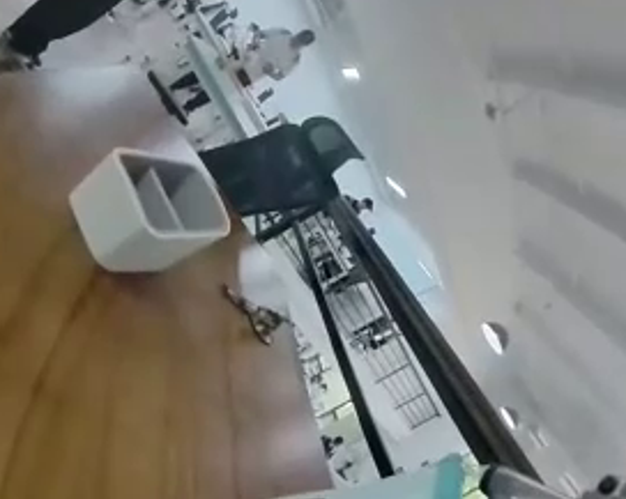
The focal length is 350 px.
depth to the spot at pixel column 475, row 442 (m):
0.49
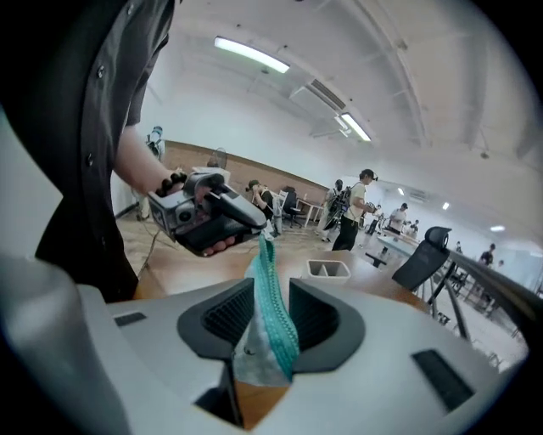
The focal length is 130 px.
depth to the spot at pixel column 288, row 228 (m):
3.28
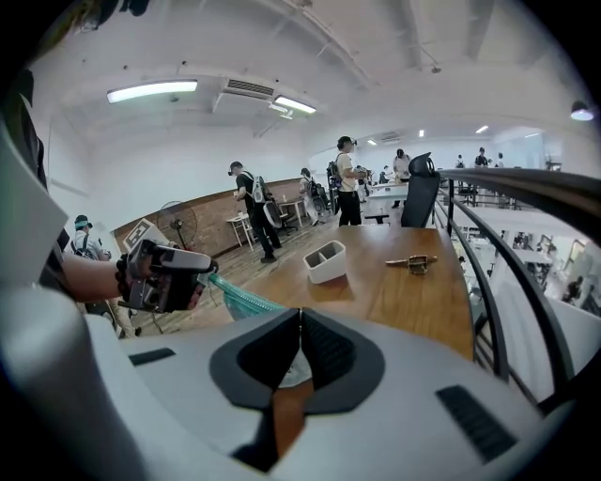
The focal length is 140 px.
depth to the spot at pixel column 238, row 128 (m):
2.96
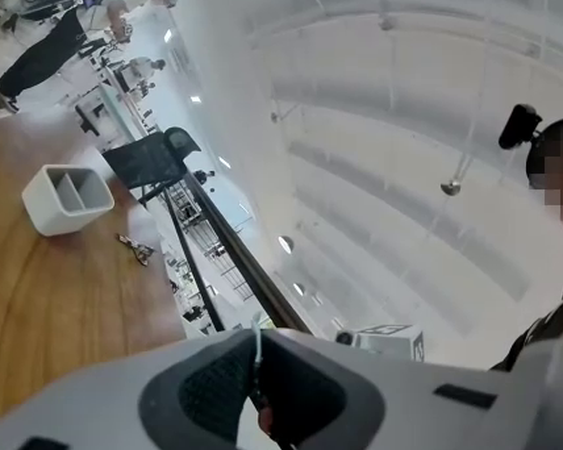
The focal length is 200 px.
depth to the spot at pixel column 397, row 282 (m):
4.13
